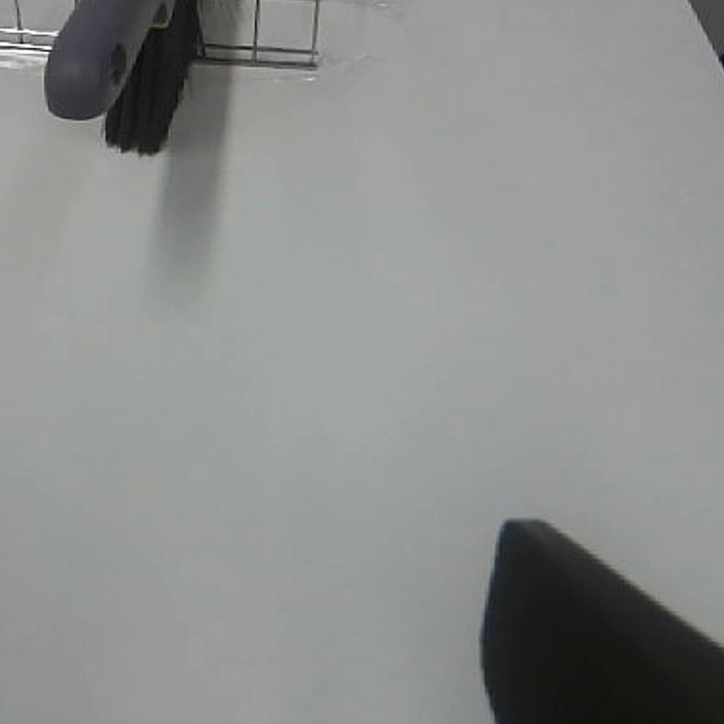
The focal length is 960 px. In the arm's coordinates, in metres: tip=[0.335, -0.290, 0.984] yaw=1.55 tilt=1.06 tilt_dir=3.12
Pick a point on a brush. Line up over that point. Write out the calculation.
Brush: at (129, 22)
Spot straight below the gripper: below the picture
Offset right in the picture: about -0.031 m
Offset up in the picture: about 0.297 m
Picture right, in the arm's axes = (cos(yaw), sin(yaw)) = (cos(1.55), sin(1.55)) = (0.021, 1.000)
Picture up, in the arm's axes = (-sin(yaw), cos(yaw)) = (-1.000, 0.021)
Move = offset right * picture right + offset up * picture up = -0.031 * (0.021, 1.000) + 0.297 * (-1.000, 0.021) = (-0.298, -0.025) m
New position = tip + move = (0.335, -0.290) + (-0.298, -0.025) = (0.037, -0.315) m
Length of the move = sqrt((-0.298)^2 + (-0.025)^2) = 0.299 m
Lined up to begin with (within 0.02 m)? 0.299 >= 0.02, so no
